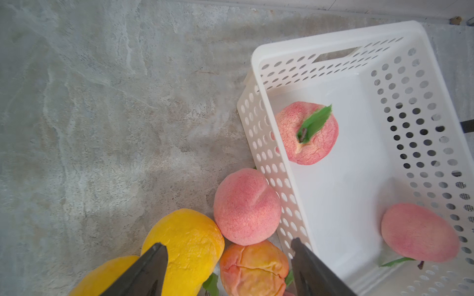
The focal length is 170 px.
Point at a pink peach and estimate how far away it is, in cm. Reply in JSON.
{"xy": [247, 207], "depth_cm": 14.1}
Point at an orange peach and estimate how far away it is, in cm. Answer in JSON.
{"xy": [254, 265], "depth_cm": 15.6}
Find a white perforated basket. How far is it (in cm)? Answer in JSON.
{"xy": [399, 157], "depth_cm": 25.7}
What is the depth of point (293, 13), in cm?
26.5
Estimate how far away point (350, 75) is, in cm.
26.3
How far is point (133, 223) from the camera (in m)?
0.178
